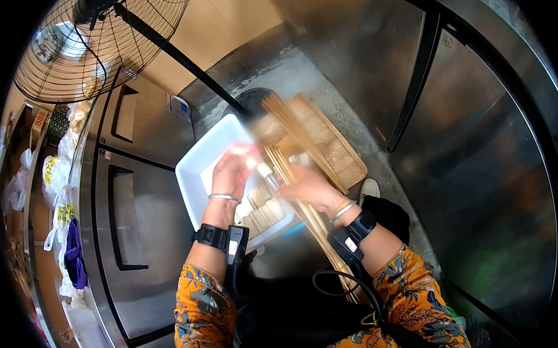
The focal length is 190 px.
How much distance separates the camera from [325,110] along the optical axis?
949mm

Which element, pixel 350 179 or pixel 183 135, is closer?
pixel 350 179

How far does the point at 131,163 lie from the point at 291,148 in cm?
54.7

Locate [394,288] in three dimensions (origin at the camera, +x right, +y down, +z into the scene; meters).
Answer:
(0.186, 0.185, 0.225)

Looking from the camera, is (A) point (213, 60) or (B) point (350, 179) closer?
(B) point (350, 179)

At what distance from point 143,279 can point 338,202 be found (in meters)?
0.60

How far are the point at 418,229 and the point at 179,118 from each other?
1.33 m

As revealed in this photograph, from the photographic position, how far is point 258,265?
36.18 inches

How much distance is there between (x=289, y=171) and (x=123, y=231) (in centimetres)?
48.9

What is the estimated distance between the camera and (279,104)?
58.0cm

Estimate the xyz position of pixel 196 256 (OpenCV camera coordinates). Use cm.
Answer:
(-14.2, 13.9, 28.0)

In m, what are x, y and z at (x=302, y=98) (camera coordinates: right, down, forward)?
(0.072, -0.240, 0.570)

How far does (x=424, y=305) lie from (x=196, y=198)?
1.889 feet

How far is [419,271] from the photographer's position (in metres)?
0.21

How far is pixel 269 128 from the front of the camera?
22.76 inches

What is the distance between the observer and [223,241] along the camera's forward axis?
30.4 centimetres

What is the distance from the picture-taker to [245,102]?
3.535 ft

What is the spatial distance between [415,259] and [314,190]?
22.1 centimetres

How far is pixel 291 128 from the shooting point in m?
0.55

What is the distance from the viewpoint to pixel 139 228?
0.43 metres
